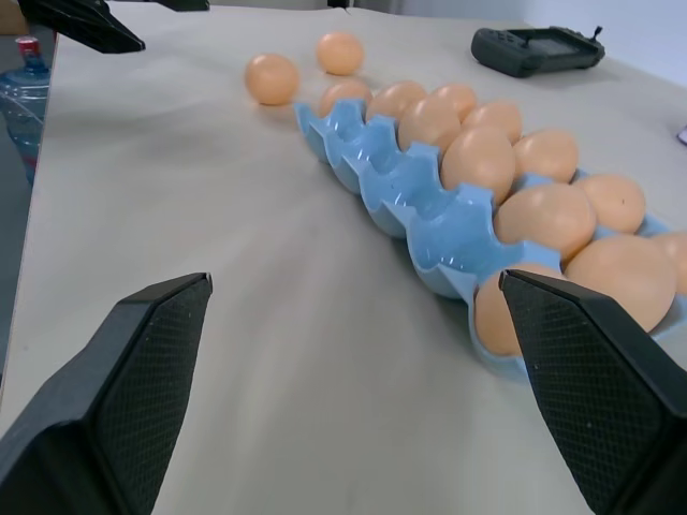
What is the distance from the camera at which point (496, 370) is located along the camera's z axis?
0.175m

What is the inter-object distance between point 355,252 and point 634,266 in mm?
127

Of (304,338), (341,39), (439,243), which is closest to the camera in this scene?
(304,338)

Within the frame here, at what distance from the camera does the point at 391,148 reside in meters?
0.271

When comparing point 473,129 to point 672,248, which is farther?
point 473,129

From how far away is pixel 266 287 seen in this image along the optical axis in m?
0.200

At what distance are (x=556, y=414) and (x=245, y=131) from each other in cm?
29.4

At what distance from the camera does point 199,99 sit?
0.359 meters

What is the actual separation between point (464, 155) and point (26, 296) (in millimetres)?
225

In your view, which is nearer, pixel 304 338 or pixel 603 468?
pixel 603 468

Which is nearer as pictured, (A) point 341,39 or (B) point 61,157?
(B) point 61,157

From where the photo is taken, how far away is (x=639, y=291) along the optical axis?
17.2 cm

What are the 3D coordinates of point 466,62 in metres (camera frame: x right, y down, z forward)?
(0.171, -0.253, 0.560)

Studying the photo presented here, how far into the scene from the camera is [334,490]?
133mm

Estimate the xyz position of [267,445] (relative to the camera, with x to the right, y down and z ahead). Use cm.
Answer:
(-2.3, 6.5, 14.2)

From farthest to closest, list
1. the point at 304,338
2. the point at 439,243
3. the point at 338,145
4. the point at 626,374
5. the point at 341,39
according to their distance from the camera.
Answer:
the point at 341,39
the point at 338,145
the point at 439,243
the point at 304,338
the point at 626,374

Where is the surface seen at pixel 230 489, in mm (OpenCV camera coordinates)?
(-33, 73, 129)

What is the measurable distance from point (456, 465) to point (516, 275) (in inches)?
3.16

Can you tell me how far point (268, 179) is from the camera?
0.274m

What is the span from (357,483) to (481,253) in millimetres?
117

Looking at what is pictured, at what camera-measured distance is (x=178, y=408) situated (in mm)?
81

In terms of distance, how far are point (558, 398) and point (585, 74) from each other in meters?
0.668

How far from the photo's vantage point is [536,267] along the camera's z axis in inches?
7.15
